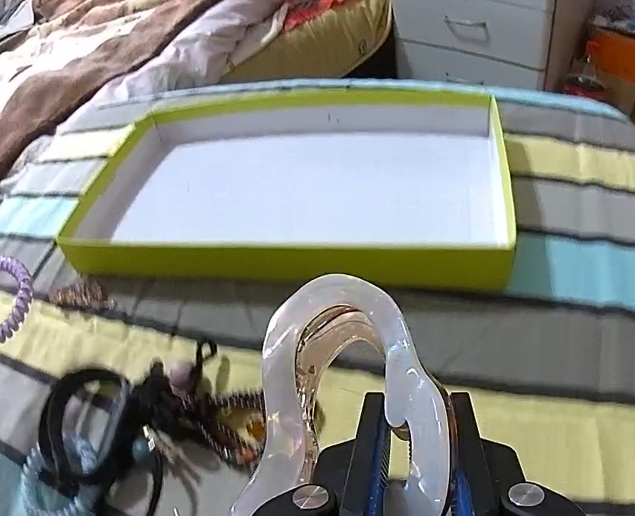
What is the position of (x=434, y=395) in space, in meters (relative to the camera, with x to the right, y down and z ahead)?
(0.027, 0.032, 0.101)

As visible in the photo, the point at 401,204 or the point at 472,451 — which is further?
the point at 401,204

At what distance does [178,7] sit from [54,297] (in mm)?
890

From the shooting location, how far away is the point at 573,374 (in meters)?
0.181

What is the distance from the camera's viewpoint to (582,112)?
323mm

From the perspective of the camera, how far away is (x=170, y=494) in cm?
18.3

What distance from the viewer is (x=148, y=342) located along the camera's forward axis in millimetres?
243

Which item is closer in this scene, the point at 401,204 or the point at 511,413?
the point at 511,413

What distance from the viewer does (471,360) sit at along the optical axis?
199 mm

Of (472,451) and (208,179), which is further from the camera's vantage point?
(208,179)

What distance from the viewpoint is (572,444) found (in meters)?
0.160

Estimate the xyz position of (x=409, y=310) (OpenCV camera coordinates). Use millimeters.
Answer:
(46, 26, 225)

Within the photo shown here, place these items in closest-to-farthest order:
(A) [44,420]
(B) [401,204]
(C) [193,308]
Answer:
1. (A) [44,420]
2. (C) [193,308]
3. (B) [401,204]

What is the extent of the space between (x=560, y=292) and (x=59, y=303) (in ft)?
1.019

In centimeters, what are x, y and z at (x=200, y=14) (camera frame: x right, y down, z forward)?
(-24.8, -47.0, 78.7)

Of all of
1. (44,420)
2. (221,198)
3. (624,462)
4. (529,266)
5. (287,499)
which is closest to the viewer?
(287,499)

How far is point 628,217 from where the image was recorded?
9.37 inches

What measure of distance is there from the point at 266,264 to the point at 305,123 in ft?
0.493

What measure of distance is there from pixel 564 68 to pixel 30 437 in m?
1.202

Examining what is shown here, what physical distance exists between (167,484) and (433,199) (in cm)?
21.8

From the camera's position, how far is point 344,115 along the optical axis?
335 millimetres

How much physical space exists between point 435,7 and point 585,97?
1.338 ft

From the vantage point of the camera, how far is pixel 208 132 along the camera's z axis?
0.368m
